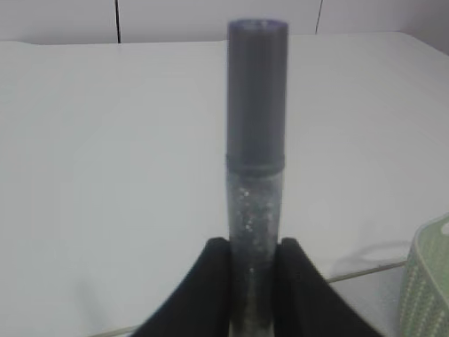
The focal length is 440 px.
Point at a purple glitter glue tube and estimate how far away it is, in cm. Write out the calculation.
Location: (257, 178)
Endpoints: (227, 200), (281, 200)
Size in pixels = 281 - 227 = 54 px
Real size ~ 1.3 cm
Depth = focal length * real size / size in pixels = 440 * 1.3 / 54 = 10.6 cm
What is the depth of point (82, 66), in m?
0.672
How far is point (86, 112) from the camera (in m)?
0.562
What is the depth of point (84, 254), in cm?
36.9
